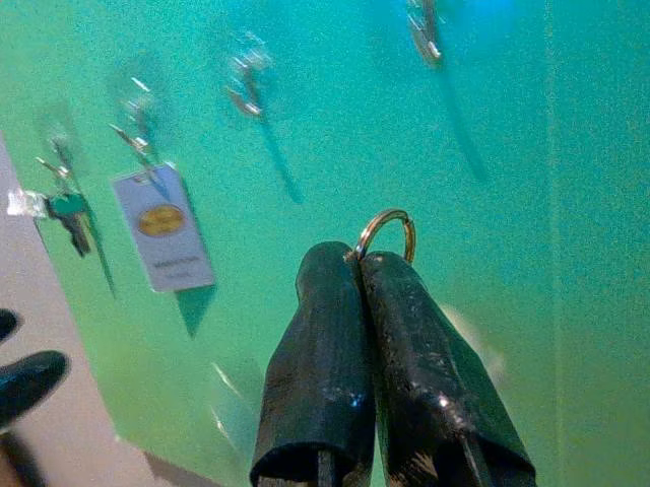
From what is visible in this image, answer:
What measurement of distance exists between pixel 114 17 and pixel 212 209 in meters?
0.105

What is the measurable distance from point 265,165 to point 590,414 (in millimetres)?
164

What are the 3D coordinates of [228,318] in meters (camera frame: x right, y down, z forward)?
(-0.057, 0.047, 0.235)

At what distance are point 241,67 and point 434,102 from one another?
8.5 centimetres

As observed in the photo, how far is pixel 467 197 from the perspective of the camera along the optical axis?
147mm

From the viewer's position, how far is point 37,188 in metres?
0.293

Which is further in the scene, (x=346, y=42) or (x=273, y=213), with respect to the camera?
(x=273, y=213)

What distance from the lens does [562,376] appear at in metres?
0.151

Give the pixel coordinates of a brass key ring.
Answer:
(386, 230)

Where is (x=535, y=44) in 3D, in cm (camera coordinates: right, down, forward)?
(6.3, -5.7, 12.1)

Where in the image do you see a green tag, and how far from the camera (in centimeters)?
(68,206), 26.7 centimeters

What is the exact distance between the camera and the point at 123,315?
293mm

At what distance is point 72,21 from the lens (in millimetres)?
216

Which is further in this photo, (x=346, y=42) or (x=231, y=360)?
(x=231, y=360)

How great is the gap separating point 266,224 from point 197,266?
0.058m

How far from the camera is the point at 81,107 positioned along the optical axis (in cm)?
23.5

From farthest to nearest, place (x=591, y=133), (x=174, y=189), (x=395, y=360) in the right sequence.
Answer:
(x=174, y=189)
(x=591, y=133)
(x=395, y=360)

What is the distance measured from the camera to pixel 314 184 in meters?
0.176

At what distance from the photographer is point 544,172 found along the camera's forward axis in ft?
0.431
